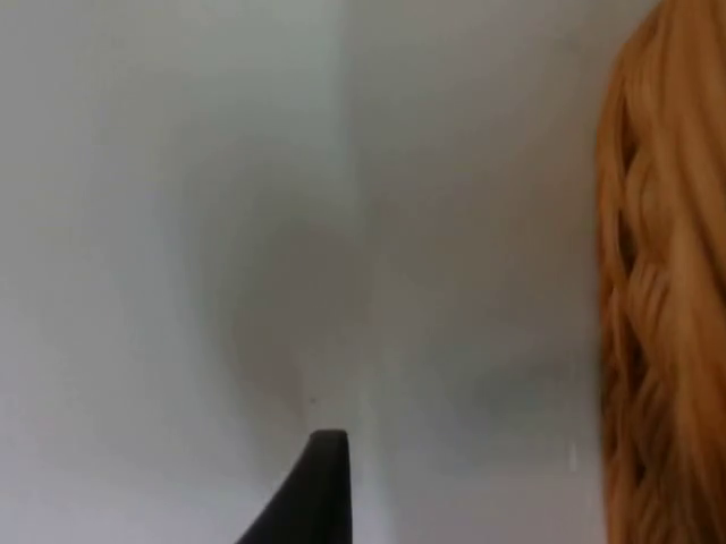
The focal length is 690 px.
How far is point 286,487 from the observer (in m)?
0.12

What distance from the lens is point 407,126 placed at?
13.7 centimetres

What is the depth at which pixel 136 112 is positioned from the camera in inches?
4.81

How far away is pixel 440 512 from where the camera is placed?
0.15m

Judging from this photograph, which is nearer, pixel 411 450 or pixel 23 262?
pixel 23 262

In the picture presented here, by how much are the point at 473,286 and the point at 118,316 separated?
7.0 cm

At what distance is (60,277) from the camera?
4.92 inches

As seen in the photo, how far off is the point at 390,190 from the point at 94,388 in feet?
0.22

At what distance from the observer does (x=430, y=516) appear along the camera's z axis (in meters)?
0.15

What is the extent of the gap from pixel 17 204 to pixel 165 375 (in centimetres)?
4.0

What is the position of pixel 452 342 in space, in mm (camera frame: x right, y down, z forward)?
(18, 12, 146)

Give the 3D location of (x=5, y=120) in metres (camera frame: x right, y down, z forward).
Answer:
(-0.062, -0.028, 0.121)

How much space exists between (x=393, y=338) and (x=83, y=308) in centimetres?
5.9

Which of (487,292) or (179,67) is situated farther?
(487,292)

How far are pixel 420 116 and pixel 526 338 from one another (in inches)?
2.05

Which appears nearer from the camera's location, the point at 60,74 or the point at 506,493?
the point at 60,74

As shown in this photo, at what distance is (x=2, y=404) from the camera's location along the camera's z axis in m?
0.13

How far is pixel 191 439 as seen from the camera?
5.39 inches

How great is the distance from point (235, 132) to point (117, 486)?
72mm

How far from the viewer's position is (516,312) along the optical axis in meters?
0.15

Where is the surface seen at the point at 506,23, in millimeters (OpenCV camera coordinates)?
(27, -51, 136)
